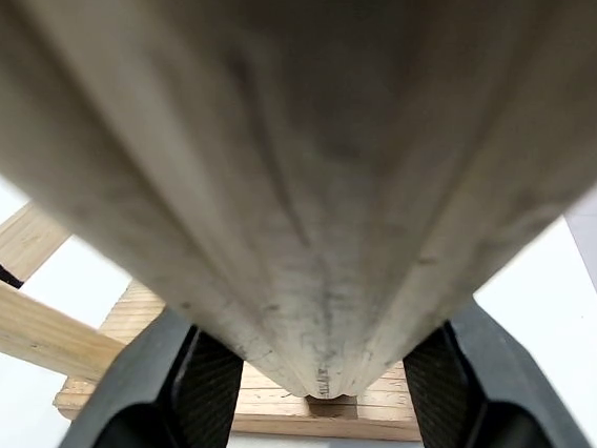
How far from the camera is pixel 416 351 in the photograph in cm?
7.2

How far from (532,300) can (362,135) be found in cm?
26.6

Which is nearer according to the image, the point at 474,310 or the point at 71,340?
the point at 474,310

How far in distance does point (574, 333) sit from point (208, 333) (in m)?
0.253

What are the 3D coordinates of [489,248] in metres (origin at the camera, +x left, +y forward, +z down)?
(-0.028, 0.046, 0.004)

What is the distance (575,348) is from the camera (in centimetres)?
19.8

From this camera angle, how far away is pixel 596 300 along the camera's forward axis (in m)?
0.218

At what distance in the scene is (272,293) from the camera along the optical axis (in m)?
0.056

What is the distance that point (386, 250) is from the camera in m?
0.046

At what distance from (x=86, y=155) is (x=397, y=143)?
0.113 ft

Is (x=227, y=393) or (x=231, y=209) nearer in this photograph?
(x=231, y=209)

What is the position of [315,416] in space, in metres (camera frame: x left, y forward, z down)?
(-0.009, 0.165, 0.103)

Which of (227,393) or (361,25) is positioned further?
(227,393)

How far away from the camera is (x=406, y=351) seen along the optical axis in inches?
2.92

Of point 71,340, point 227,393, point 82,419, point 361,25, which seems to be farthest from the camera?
point 71,340

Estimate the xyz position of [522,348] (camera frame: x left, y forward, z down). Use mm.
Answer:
(-42, 57, 23)

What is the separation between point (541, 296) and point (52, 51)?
295 millimetres

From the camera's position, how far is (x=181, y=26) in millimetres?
29

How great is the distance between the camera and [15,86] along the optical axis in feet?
0.108

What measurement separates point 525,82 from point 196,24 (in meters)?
0.031

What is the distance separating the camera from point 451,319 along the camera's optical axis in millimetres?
63

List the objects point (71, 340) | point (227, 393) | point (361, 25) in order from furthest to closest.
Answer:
point (71, 340) → point (227, 393) → point (361, 25)
